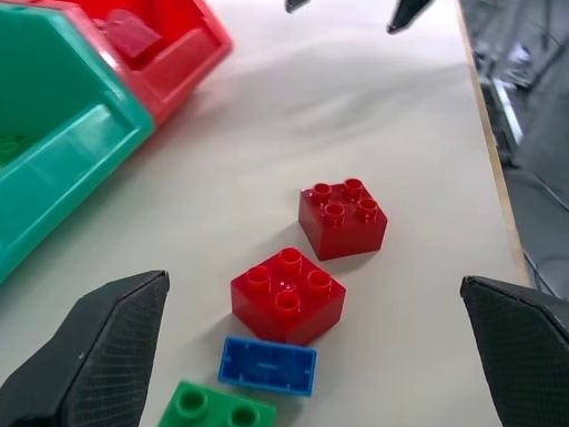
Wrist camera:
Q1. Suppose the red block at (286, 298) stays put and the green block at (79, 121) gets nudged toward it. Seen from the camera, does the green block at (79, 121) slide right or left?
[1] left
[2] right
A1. [2]

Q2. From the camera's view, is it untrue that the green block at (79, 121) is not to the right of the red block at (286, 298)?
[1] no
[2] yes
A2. [1]

